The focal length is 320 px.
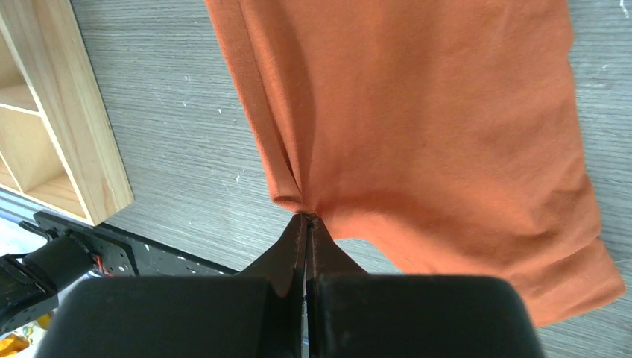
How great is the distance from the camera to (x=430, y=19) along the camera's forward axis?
14.9 cm

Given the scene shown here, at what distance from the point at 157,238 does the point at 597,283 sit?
39.0 cm

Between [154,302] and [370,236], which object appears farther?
[370,236]

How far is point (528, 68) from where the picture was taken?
14.5 cm

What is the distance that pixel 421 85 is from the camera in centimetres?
16.4

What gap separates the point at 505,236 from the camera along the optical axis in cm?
17.9

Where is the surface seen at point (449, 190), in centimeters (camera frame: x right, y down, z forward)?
(7.8, 0.4, 18.2)

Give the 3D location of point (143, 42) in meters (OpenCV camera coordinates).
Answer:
(-0.127, -0.106, 0.241)

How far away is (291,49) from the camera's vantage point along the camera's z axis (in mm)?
165

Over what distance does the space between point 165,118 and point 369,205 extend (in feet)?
0.618

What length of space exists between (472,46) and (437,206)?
0.087m

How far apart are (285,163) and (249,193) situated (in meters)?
0.112

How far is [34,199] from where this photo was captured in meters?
0.346

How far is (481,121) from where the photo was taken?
161mm

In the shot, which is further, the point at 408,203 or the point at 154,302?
the point at 408,203

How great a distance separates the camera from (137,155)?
311 mm

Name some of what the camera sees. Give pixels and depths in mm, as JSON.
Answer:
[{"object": "orange underwear", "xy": [417, 112], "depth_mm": 171}]

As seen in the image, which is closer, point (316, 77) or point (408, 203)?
point (316, 77)
